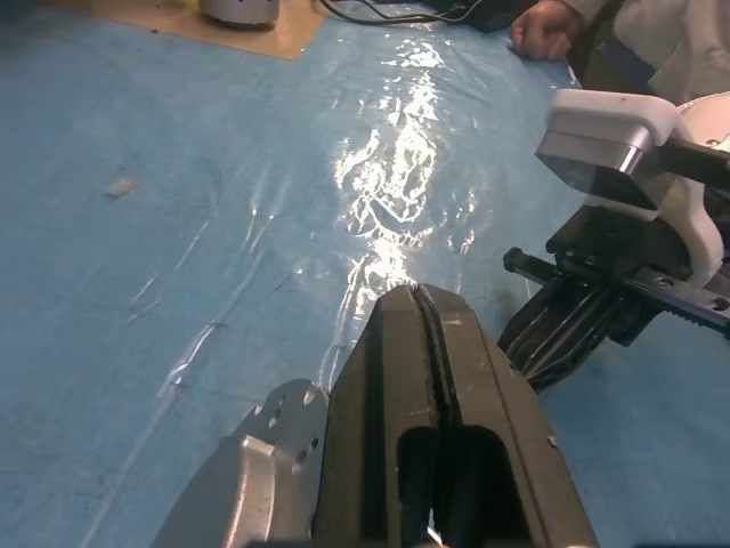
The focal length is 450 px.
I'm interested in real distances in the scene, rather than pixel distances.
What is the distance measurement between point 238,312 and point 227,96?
9.18 inches

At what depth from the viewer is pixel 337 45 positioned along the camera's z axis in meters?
0.491

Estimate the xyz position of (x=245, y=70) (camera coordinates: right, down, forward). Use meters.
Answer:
(-0.112, -0.191, 0.416)

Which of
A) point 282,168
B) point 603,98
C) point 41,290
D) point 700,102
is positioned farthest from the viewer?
point 282,168

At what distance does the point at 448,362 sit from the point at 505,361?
0.012m

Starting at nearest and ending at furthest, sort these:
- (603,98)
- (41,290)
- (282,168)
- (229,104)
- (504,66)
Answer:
(603,98), (41,290), (282,168), (229,104), (504,66)

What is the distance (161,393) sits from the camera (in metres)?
0.188

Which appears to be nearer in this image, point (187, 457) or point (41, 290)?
point (187, 457)

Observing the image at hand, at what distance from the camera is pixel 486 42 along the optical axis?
1.900 feet

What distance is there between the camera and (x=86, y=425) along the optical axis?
0.571 ft

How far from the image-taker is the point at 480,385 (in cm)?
6.6

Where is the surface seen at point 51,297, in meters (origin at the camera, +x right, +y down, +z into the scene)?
(-0.151, 0.011, 0.213)

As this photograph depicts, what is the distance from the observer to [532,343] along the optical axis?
19.4cm

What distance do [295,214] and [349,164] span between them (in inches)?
2.79

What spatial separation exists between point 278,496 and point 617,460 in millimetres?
192

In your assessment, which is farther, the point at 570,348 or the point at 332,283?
the point at 332,283

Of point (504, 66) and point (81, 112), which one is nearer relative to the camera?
point (81, 112)

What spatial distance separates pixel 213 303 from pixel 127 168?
0.432ft

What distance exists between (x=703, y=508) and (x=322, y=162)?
288 millimetres

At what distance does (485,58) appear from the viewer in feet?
1.754

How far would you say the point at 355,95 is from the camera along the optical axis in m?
0.413

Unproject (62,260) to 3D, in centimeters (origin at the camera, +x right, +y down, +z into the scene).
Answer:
(-15.7, -0.7, 23.0)

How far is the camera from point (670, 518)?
0.183m
